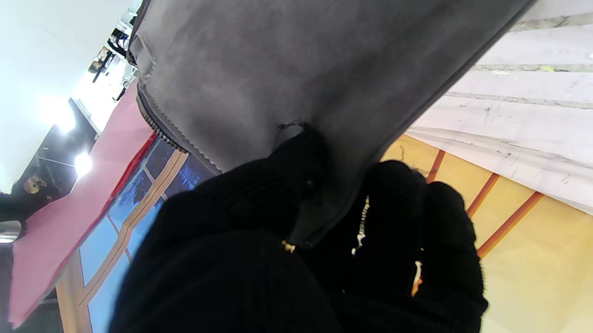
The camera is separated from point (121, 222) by 0.89 m.
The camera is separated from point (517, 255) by 0.38 m.
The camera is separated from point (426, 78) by 0.11 m.
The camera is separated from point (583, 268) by 0.35 m.
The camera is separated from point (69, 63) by 1.03 m.
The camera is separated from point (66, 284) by 0.95 m.
